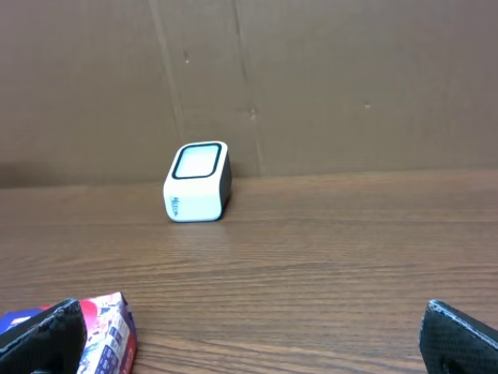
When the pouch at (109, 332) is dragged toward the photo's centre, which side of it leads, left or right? right
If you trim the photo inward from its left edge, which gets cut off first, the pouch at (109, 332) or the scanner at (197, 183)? the pouch
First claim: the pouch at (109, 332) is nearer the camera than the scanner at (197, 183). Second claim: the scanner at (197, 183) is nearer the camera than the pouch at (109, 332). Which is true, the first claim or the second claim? the first claim
